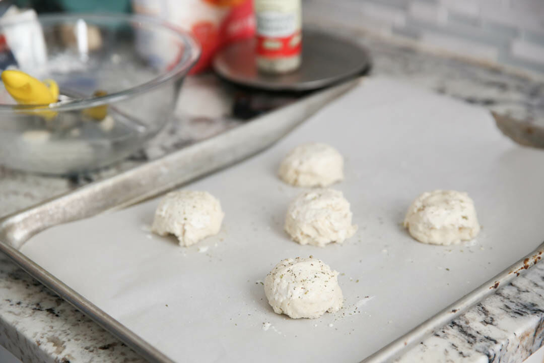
the uncooked biscuit dough ball at (303, 288) aperture needed (centimetres): 6.0
